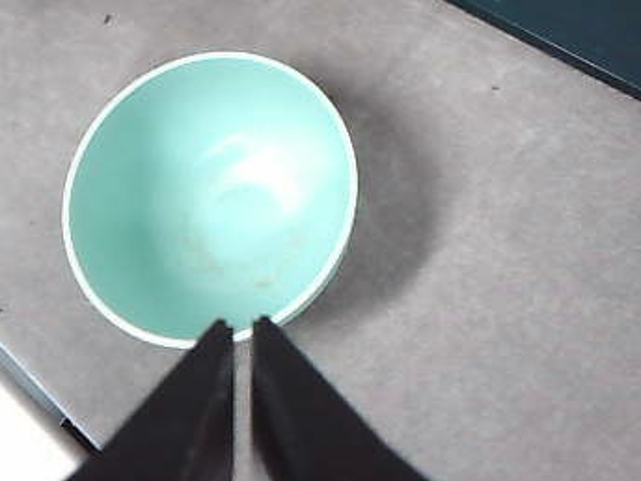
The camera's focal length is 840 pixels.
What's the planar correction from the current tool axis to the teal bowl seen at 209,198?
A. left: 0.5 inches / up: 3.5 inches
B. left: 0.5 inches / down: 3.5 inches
B.
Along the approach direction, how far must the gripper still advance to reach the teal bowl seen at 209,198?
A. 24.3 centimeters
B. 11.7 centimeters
A.
